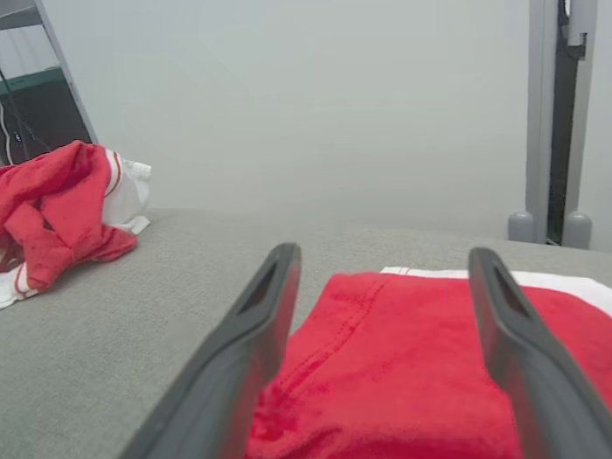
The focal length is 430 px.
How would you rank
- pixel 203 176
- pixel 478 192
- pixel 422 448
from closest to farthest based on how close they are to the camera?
pixel 422 448, pixel 478 192, pixel 203 176

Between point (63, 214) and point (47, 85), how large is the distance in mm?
2006

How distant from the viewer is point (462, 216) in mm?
706

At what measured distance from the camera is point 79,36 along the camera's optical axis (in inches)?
41.23

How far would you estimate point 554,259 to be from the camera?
316 mm

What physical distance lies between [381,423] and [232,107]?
0.83m

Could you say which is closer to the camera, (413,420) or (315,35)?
(413,420)

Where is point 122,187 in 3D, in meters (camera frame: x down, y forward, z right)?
(-0.047, 0.544, -0.208)

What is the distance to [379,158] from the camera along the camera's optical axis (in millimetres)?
753

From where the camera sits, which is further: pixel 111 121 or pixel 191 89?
pixel 111 121

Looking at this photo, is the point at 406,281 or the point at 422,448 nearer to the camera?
the point at 422,448

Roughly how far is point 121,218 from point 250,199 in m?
0.46

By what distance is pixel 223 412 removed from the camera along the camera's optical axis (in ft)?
0.22

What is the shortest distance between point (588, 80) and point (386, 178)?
351 mm

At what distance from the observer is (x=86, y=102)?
3.721ft

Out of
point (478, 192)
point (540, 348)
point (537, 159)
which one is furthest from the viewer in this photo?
point (478, 192)

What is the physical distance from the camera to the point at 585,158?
56.4 cm

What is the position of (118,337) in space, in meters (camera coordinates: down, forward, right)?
(0.083, 0.347, -0.141)

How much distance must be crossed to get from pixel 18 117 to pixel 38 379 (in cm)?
215.9

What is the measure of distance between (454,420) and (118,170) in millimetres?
501

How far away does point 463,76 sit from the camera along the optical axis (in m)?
0.61

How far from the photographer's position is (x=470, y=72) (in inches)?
23.81

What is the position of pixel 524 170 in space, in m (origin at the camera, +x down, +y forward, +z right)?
(-0.097, 0.615, 0.335)
